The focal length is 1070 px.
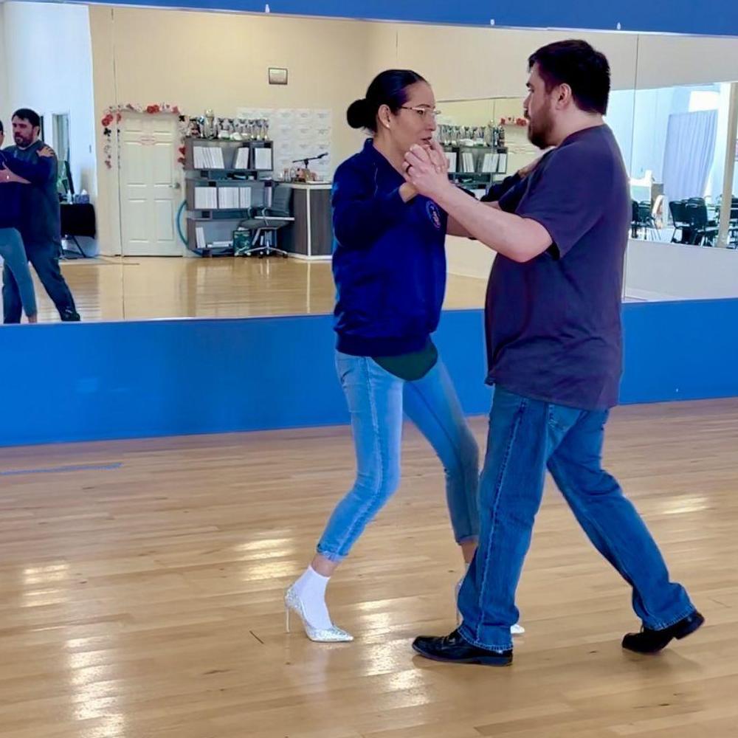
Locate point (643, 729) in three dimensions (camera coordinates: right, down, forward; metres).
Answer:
(0.65, 0.85, 2.55)

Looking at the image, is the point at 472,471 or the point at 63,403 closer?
the point at 472,471

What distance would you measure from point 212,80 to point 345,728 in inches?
144

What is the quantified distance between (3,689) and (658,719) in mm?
1623

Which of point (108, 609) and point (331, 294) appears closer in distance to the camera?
point (108, 609)

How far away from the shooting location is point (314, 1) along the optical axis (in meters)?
5.41

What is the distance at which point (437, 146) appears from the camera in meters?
2.71

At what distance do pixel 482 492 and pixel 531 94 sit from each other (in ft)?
3.32

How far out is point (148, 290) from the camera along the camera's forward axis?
17.8 feet

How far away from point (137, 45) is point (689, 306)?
11.5 feet

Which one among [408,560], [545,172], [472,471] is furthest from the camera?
[408,560]

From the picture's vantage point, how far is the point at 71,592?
3.38 metres

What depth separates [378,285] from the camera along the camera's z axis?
9.16ft

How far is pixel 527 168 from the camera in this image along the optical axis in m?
2.81

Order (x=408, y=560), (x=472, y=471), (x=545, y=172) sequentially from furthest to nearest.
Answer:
(x=408, y=560) > (x=472, y=471) > (x=545, y=172)

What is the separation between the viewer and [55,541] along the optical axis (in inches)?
153

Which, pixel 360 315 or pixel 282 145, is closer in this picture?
pixel 360 315

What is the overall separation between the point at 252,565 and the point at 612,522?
1.34 metres

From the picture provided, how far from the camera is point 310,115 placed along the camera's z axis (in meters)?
5.47

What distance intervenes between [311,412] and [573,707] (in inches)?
128

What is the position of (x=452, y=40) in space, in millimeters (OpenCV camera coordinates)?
(448, -1768, 5789)

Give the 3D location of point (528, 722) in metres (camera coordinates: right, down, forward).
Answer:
(0.38, 0.84, 2.56)

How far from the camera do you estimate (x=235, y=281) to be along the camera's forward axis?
556cm
